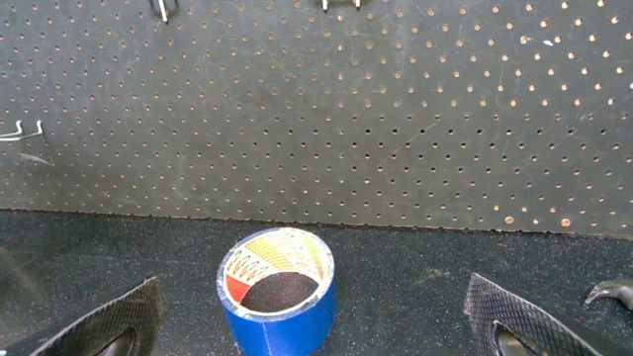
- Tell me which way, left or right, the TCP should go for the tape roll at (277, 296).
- It's left for the tape roll at (277, 296).
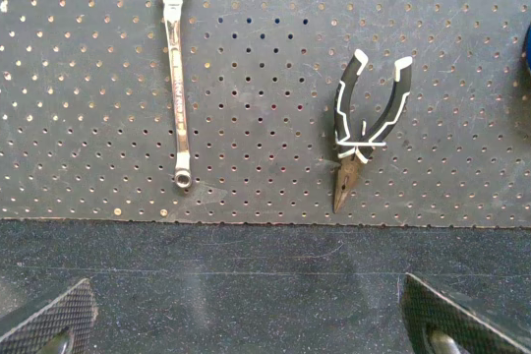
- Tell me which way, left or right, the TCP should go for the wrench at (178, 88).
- It's left for the wrench at (178, 88).
